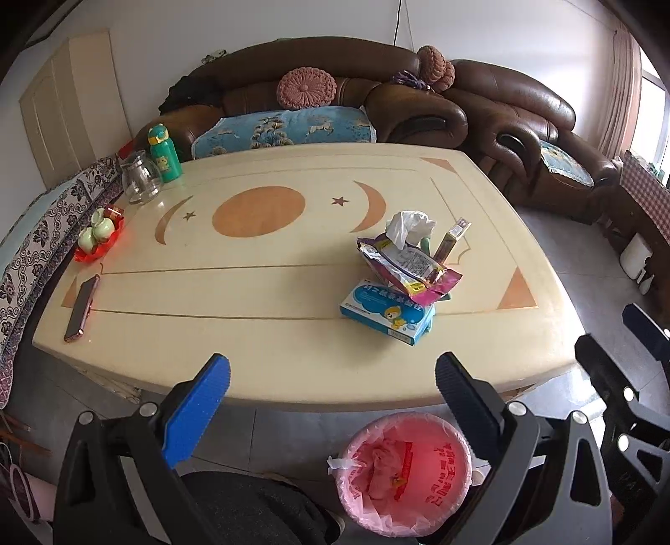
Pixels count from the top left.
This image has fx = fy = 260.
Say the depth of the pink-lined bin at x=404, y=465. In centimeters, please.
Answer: ~50.4 centimeters
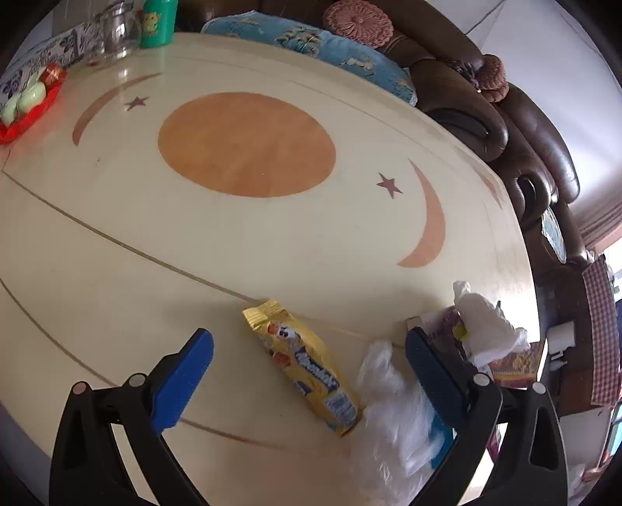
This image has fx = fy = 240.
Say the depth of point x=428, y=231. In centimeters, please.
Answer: ~26.6 centimeters
